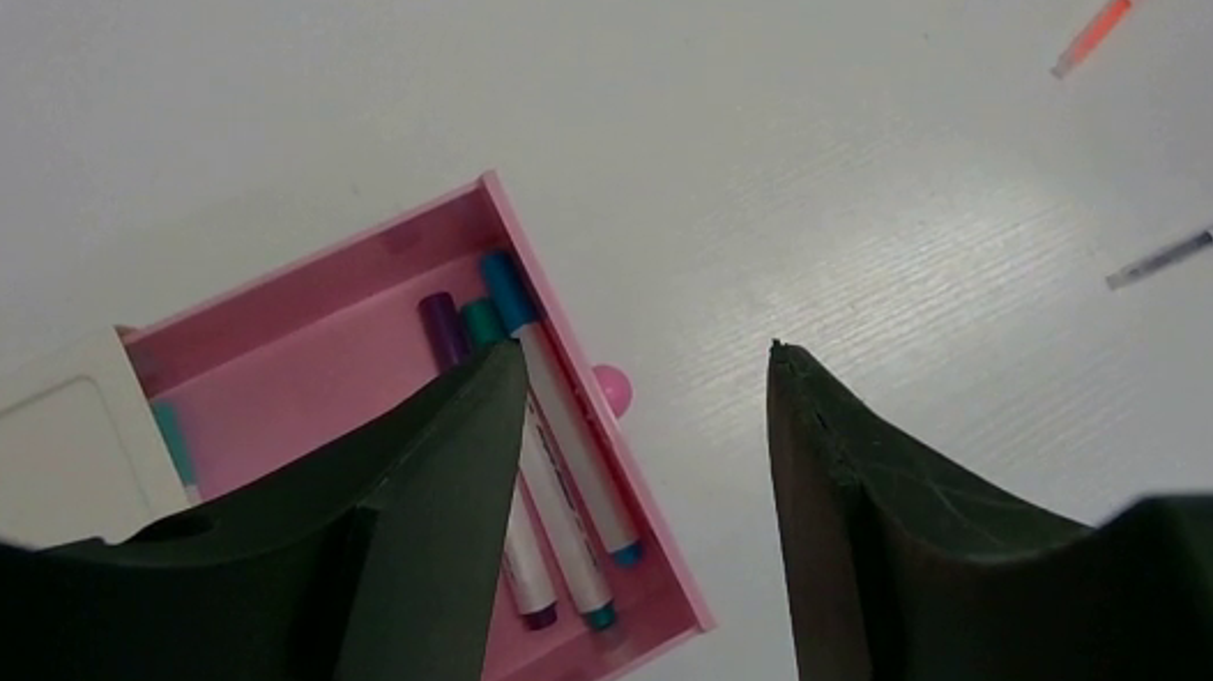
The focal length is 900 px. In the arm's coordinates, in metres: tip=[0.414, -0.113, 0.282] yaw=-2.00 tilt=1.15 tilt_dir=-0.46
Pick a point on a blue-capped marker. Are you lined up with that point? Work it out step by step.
Blue-capped marker: at (611, 516)
Where the gripper would land if lowered straight down: (632, 458)
Offset right in the image ~ -0.007 m
Offset up in the image ~ -0.025 m
Image right, in the arm's axes = (cos(yaw), sin(yaw)) = (cos(-2.00), sin(-2.00)) = (-0.416, -0.909)
Image up, in the arm's axes = (-sin(yaw), cos(yaw)) = (0.909, -0.416)
Move = offset right * image right + offset up * image up = -0.007 * (-0.416, -0.909) + (-0.025) * (0.909, -0.416) = (-0.020, 0.017) m
New position = tip + move = (0.414, -0.113) + (-0.020, 0.017) = (0.394, -0.096) m
Length of the move = sqrt((-0.020)**2 + 0.017**2) = 0.026 m
Lined up (within 0.02 m)? 0.026 >= 0.02, so no
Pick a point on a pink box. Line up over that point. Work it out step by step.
Pink box: at (268, 371)
Where the gripper would land if lowered straight down: (632, 458)
Offset right in the image ~ -0.131 m
Offset up in the image ~ 0.026 m
Image right, in the arm's axes = (cos(yaw), sin(yaw)) = (cos(-2.00), sin(-2.00)) = (-0.416, -0.909)
Image up, in the arm's axes = (-sin(yaw), cos(yaw)) = (0.909, -0.416)
Move = offset right * image right + offset up * image up = -0.131 * (-0.416, -0.909) + 0.026 * (0.909, -0.416) = (0.078, 0.108) m
New position = tip + move = (0.414, -0.113) + (0.078, 0.108) = (0.492, -0.005) m
Length of the move = sqrt(0.078**2 + 0.108**2) = 0.133 m
Lined up before the move (within 0.02 m)? 0.133 >= 0.02, so no
